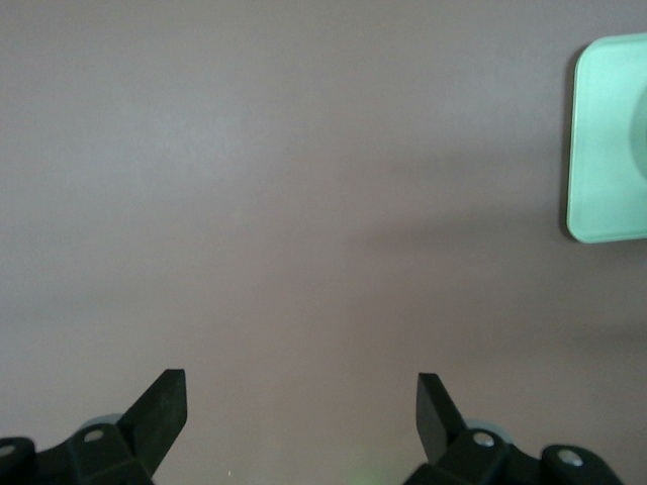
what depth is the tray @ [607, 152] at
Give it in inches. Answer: about 20.9 inches
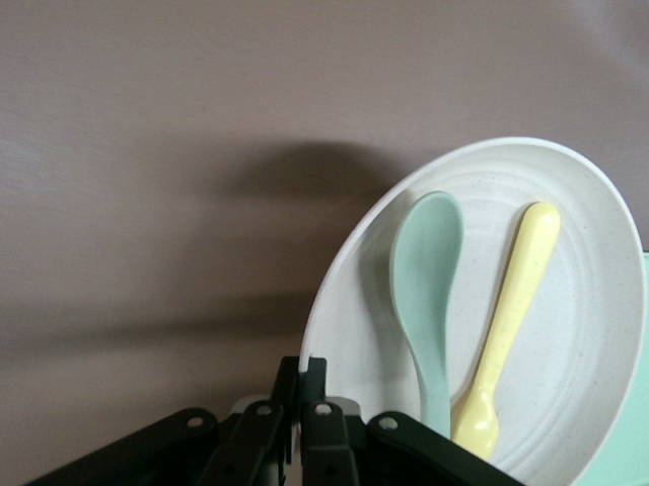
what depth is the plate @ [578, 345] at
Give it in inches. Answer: about 8.5 inches
